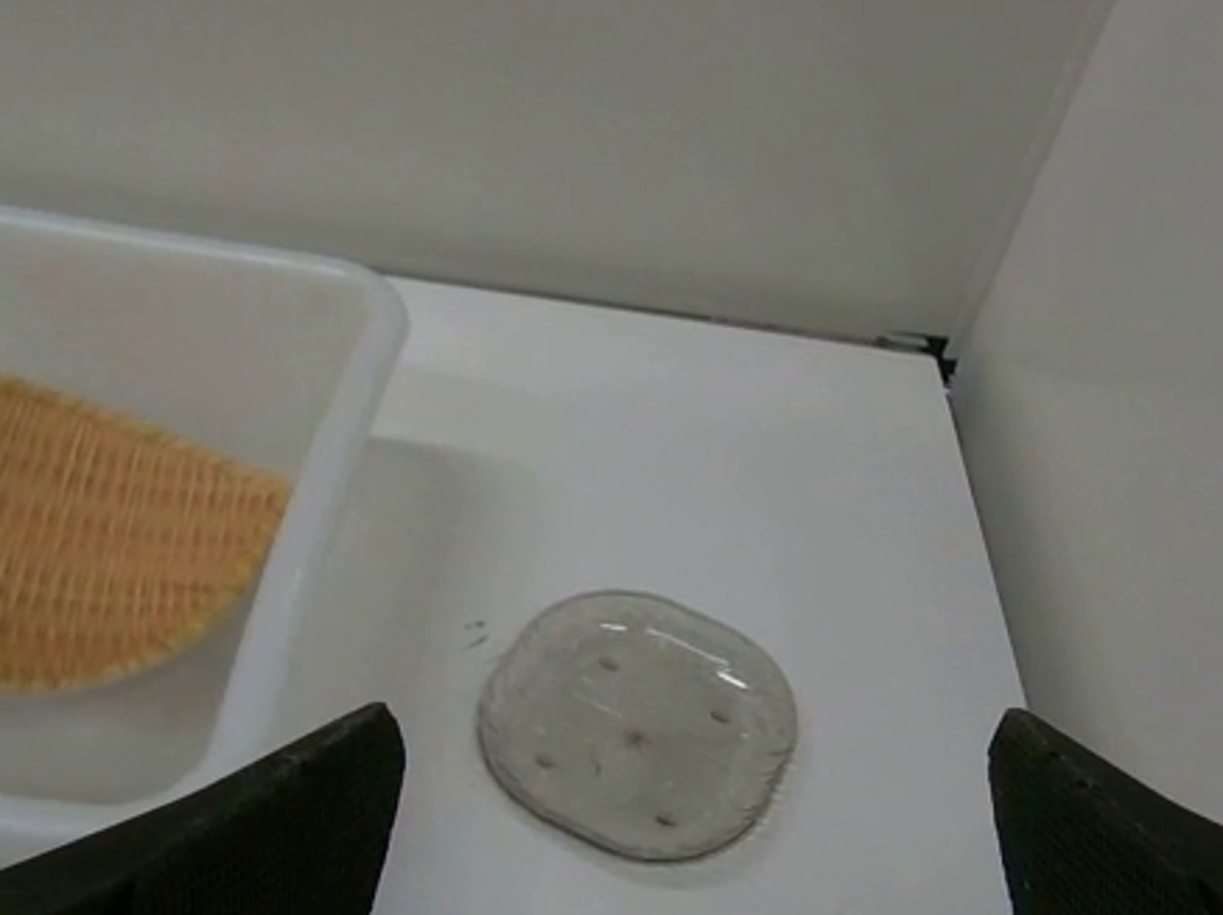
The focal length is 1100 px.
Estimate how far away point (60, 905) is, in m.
0.08
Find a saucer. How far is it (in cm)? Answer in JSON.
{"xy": [639, 720], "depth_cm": 53.9}
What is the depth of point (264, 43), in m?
0.63
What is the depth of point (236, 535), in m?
0.52
